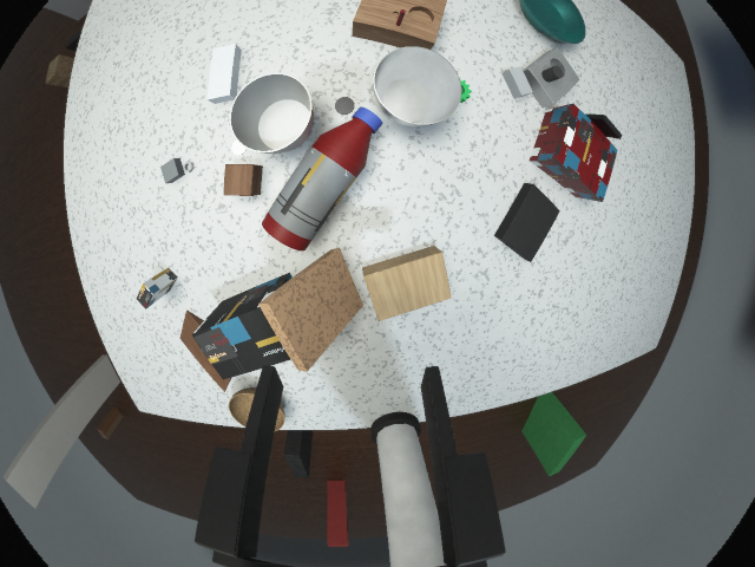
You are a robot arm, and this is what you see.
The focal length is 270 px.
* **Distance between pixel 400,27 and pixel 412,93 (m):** 0.083 m
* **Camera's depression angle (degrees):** 68°
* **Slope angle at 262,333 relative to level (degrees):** 0°
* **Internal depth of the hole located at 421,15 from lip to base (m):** 0.010 m
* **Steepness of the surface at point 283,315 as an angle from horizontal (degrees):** 56°
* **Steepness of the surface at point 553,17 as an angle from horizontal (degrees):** 1°
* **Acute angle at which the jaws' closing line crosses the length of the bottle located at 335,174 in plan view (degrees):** 53°
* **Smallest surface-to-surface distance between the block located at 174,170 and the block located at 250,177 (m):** 0.076 m
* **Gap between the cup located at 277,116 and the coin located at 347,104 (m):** 0.027 m
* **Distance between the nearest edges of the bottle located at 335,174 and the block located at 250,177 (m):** 0.025 m
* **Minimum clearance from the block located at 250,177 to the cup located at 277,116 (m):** 0.016 m
